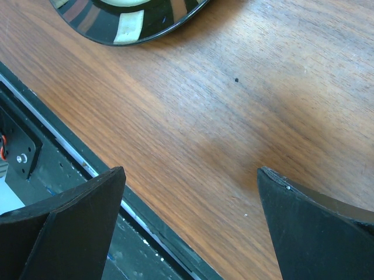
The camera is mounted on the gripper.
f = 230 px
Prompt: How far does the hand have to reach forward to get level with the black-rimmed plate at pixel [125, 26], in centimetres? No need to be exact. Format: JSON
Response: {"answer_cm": 11}

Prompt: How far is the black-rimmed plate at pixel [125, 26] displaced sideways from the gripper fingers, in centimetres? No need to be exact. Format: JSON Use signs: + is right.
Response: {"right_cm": -5}

